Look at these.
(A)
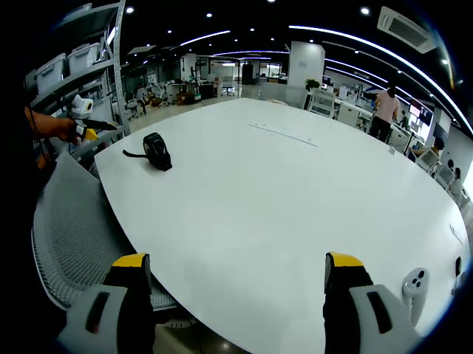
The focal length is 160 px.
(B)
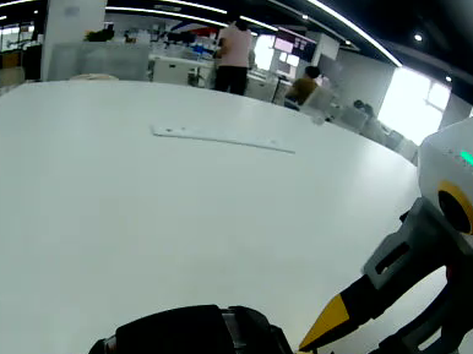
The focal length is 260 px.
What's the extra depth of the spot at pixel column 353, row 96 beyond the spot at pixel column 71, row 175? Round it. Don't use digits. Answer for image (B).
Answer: five hundred thirty centimetres
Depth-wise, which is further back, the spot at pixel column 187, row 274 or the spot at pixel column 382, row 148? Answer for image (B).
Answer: the spot at pixel column 382, row 148
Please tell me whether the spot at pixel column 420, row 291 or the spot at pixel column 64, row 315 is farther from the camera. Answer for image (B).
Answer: the spot at pixel column 420, row 291
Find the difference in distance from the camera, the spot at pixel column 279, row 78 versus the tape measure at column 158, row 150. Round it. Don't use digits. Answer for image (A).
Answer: four hundred fifty-three centimetres
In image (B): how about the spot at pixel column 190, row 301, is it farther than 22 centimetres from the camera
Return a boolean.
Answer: false
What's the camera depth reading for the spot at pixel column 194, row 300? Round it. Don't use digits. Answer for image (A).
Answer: sixteen centimetres
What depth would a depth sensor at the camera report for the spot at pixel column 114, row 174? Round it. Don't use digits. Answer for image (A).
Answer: thirty-six centimetres
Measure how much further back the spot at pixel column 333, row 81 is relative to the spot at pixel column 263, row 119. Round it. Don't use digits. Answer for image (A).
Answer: three hundred seventy-one centimetres
